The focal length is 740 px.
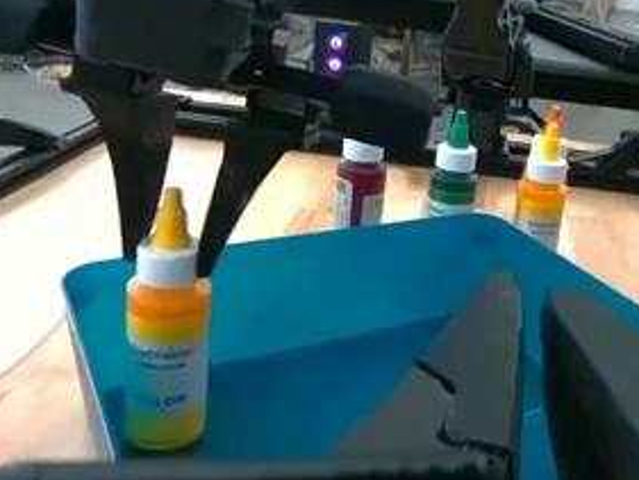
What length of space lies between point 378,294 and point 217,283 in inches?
4.01

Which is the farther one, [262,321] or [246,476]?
[262,321]

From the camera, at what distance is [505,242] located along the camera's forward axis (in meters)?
0.460

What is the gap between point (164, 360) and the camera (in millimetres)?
360

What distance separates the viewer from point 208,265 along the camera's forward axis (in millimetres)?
340

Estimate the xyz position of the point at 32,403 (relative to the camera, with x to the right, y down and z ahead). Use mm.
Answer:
(-145, 84, 431)

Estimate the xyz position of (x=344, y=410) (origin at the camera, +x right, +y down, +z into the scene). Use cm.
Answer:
(1.6, 9.1, 41.0)

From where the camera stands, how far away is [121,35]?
0.822ft

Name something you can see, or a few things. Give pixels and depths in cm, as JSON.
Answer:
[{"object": "yellow-tipped food coloring bottle", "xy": [164, 360], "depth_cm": 36.0}, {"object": "tray floor", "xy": [308, 378], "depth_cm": 43.6}]

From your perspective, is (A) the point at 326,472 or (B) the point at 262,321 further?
(B) the point at 262,321

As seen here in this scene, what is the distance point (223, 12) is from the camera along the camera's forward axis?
0.801ft

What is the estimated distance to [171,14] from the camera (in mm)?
244

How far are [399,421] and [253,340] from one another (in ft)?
1.280

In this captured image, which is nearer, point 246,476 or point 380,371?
point 246,476

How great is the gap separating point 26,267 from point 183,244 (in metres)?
0.273

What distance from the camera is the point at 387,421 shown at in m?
0.064

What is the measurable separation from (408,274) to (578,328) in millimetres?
391

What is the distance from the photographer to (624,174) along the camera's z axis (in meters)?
0.828
